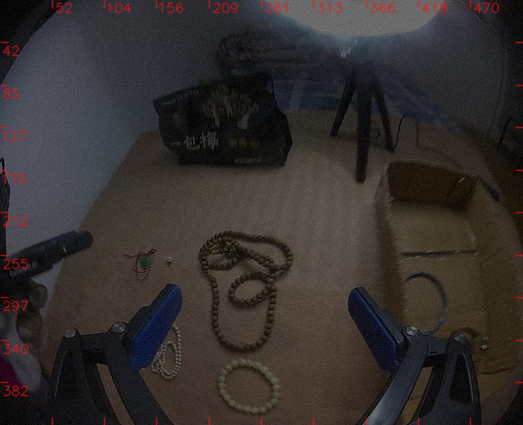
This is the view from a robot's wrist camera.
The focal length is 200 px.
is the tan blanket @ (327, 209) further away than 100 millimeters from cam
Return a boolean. true
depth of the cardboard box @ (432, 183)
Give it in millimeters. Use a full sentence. Looking through the camera, the cardboard box @ (432, 183) is about 185 millimeters away.
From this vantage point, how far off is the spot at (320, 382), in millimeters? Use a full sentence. As far as I can tell, the spot at (320, 382) is 136 millimeters from the camera.
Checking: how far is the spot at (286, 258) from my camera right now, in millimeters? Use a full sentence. Looking through the camera, the spot at (286, 258) is about 218 millimeters away.
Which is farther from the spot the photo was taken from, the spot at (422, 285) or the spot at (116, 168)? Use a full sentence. Depth comparison of the spot at (422, 285) and the spot at (116, 168): the farther is the spot at (116, 168).
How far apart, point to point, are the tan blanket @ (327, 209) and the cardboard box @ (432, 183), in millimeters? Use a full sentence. The tan blanket @ (327, 209) and the cardboard box @ (432, 183) sit about 151 millimeters from each other.
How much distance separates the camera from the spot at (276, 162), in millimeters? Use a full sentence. The distance from the camera to the spot at (276, 162) is 305 millimeters.
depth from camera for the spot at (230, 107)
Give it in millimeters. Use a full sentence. Looking through the camera, the spot at (230, 107) is about 255 millimeters away.
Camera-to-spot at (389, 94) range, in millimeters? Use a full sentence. Looking through the camera, the spot at (389, 94) is about 472 millimeters away.
